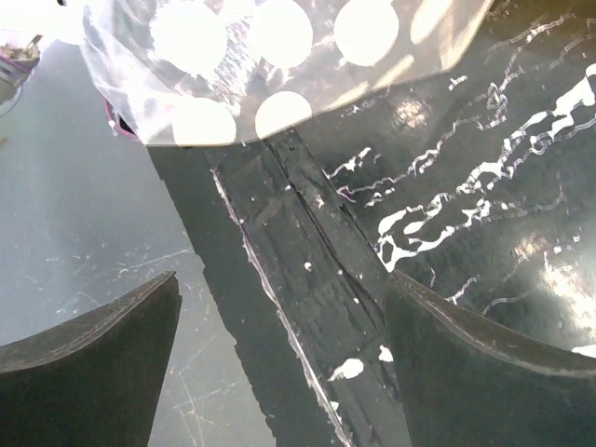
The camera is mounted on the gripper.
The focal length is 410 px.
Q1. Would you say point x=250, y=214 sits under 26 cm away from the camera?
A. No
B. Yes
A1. A. No

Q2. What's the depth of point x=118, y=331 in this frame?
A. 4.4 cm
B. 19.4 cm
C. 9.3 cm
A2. C. 9.3 cm

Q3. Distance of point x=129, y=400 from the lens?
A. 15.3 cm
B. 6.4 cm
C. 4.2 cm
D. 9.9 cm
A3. D. 9.9 cm

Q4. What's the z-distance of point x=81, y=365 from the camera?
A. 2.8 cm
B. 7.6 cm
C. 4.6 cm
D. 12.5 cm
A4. B. 7.6 cm

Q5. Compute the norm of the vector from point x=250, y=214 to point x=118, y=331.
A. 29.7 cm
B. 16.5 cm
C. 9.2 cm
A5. A. 29.7 cm

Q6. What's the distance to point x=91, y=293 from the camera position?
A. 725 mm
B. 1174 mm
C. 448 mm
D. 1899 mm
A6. C. 448 mm

